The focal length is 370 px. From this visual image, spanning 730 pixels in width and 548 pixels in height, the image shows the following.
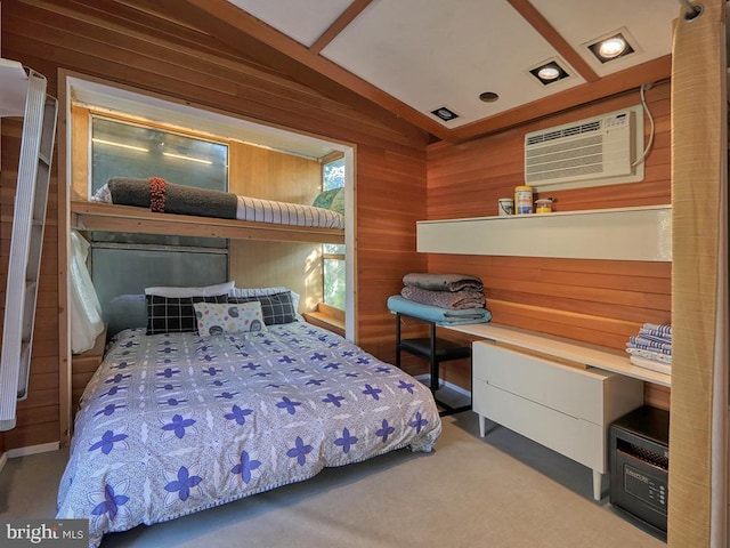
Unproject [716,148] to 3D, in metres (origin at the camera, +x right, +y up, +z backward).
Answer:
(0.91, 0.32, -0.95)

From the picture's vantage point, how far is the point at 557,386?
73.6 inches

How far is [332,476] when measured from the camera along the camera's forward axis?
1924 millimetres

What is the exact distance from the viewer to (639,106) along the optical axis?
193 centimetres

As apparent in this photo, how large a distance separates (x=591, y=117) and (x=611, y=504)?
199cm

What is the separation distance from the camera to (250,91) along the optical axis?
8.45 feet

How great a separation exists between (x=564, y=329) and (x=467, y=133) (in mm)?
1561

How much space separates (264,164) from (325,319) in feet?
5.79

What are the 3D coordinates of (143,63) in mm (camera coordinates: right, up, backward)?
(-1337, 1268, -2230)

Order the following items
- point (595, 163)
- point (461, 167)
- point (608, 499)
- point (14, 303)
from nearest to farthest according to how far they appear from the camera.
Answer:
point (14, 303)
point (608, 499)
point (595, 163)
point (461, 167)

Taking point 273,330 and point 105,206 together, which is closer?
point 105,206

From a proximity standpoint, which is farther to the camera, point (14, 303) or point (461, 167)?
point (461, 167)

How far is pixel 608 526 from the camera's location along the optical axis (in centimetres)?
157

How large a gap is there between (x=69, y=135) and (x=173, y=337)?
158 cm

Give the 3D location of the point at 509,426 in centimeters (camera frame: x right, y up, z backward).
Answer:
(83, -88, -213)

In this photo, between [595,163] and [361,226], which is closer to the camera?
[595,163]

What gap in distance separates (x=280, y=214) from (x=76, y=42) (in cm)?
148

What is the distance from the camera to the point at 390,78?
224 centimetres

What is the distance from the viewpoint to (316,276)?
14.4 feet

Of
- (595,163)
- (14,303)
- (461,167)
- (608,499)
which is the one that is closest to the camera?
(14,303)

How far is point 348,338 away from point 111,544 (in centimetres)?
197

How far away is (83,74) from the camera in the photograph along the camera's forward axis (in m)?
2.07

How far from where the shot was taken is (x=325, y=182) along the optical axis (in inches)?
172
